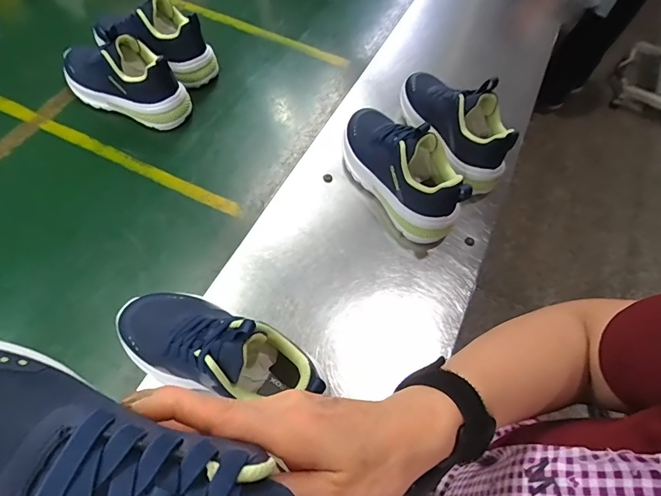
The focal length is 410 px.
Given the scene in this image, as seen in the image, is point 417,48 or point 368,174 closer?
point 368,174

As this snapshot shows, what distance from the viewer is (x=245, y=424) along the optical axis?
0.620 ft

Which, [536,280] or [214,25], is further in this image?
[536,280]

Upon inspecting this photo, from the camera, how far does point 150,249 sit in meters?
0.50

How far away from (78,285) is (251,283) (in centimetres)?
20.3

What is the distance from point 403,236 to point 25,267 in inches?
17.54

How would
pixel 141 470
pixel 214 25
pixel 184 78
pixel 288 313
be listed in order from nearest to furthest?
1. pixel 141 470
2. pixel 288 313
3. pixel 184 78
4. pixel 214 25

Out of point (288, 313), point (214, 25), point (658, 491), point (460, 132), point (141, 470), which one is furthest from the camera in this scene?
point (214, 25)

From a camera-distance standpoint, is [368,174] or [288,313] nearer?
[288,313]

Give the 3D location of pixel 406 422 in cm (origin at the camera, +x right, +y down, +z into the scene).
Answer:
(4.2, 9.7, 22.6)

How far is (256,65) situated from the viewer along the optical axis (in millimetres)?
670

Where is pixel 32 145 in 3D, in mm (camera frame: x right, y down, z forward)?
(-412, -142, 562)

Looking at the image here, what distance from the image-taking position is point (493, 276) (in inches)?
51.41

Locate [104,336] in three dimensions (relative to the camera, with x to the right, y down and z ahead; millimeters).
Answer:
(-243, 95, 437)

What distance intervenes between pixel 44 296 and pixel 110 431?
387 millimetres

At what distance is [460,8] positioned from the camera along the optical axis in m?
0.97

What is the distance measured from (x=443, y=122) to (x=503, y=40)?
539mm

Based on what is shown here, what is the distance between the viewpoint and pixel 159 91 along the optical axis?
0.55 metres

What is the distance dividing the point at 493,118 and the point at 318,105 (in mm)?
264

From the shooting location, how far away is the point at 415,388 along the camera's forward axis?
0.26m

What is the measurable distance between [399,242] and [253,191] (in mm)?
209

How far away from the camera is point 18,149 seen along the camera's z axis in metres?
0.56

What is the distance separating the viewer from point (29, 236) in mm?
489
